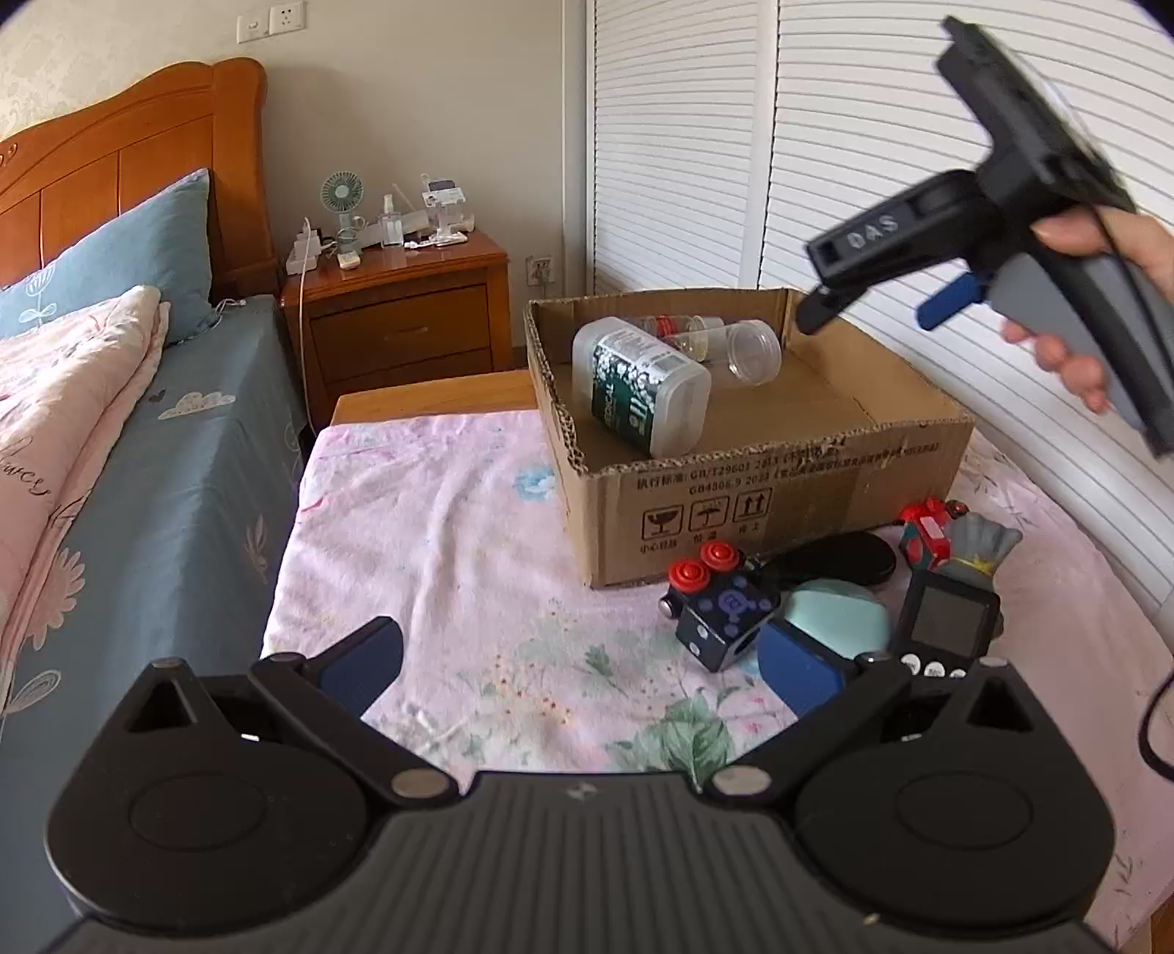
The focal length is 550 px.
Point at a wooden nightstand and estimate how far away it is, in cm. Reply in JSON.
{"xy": [405, 316], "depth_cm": 105.2}
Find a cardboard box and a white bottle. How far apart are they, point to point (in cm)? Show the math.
Cardboard box: at (817, 452), depth ≈ 25.3 cm
White bottle: at (629, 379), depth ≈ 31.4 cm
Gap in the image plane ≈ 10.0 cm
Depth gap = 31.4 − 25.3 = 6.1 cm
Distance = √(gap in the image plane² + depth gap²) = √(10.0² + 6.1²) = 11.7 cm
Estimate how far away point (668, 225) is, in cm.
106.8
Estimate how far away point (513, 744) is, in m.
0.215
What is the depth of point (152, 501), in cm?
47.9
